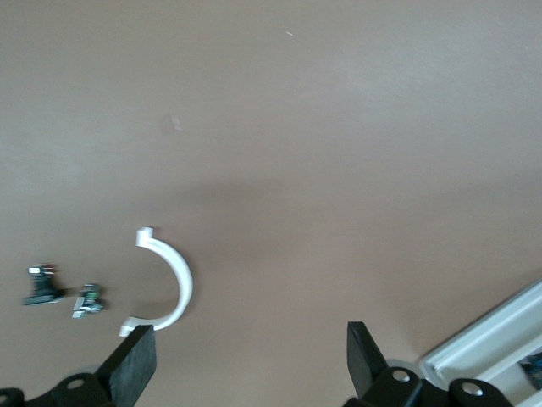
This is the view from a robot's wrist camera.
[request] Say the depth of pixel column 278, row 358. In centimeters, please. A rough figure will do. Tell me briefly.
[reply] It's roughly 57 cm from the lens.
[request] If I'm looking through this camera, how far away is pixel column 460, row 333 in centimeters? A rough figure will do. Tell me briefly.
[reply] It's roughly 54 cm from the lens.
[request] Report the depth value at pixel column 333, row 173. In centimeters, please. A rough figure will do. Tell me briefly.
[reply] It's 49 cm away.
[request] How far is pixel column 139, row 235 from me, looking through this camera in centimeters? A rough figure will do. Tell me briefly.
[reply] Close to 53 cm.
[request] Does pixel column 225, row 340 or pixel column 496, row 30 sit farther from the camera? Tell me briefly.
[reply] Probably pixel column 225, row 340.
